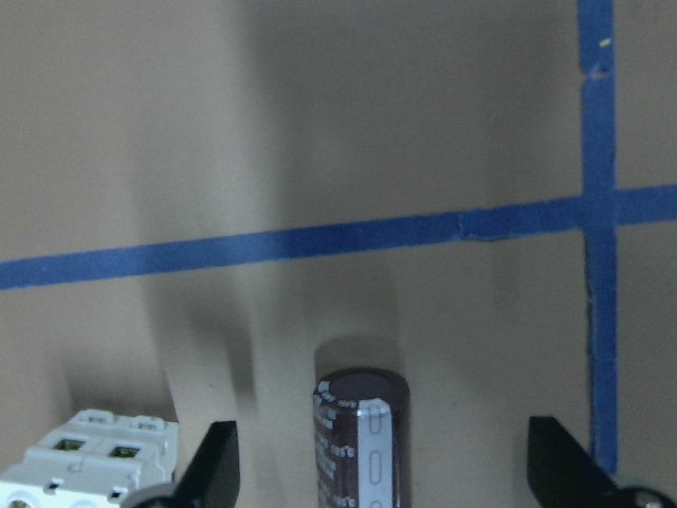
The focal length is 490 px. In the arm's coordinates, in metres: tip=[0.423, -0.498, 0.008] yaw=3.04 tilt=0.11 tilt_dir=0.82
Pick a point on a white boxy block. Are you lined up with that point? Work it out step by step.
White boxy block: at (86, 460)
Going straight down, the gripper lands at: (379, 431)
Error right in the image ≈ -0.088 m
Error up in the image ≈ 0.001 m
Image right, in the arm's axes = (cos(yaw), sin(yaw)) = (cos(3.04), sin(3.04)) = (-0.995, 0.101)
Image up, in the arm's axes = (-sin(yaw), cos(yaw)) = (-0.101, -0.995)
Move = error right × image right + error up × image up = -0.088 × (-0.995, 0.101) + 0.001 × (-0.101, -0.995) = (0.087, -0.010) m
New position = tip + move = (0.423, -0.498) + (0.087, -0.010) = (0.510, -0.508) m
Length of the move = √(0.087² + (-0.010)²) = 0.088 m
Lined up (within 0.02 m)? 0.088 ≥ 0.02, so no
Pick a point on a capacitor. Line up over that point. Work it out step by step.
Capacitor: at (360, 434)
Going straight down, the gripper lands at: (379, 431)
Error right in the image ≈ -0.006 m
Error up in the image ≈ 0.010 m
Image right, in the arm's axes = (cos(yaw), sin(yaw)) = (cos(3.04), sin(3.04)) = (-0.995, 0.101)
Image up, in the arm's axes = (-sin(yaw), cos(yaw)) = (-0.101, -0.995)
Move = error right × image right + error up × image up = -0.006 × (-0.995, 0.101) + 0.010 × (-0.101, -0.995) = (0.005, -0.011) m
New position = tip + move = (0.423, -0.498) + (0.005, -0.011) = (0.428, -0.509) m
Length of the move = √(0.005² + (-0.011)²) = 0.012 m
Lined up before moving (within 0.02 m)? 0.012 < 0.02, so yes
